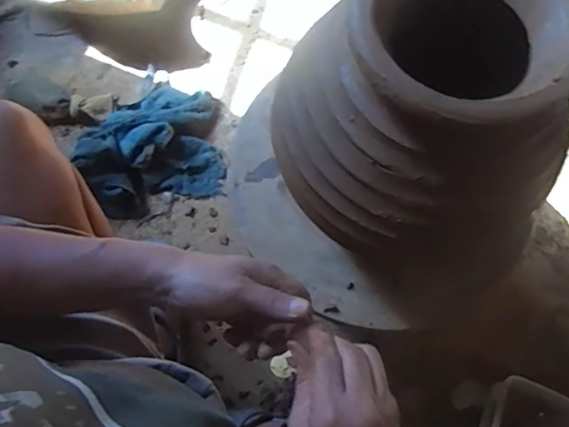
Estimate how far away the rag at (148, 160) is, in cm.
91.7
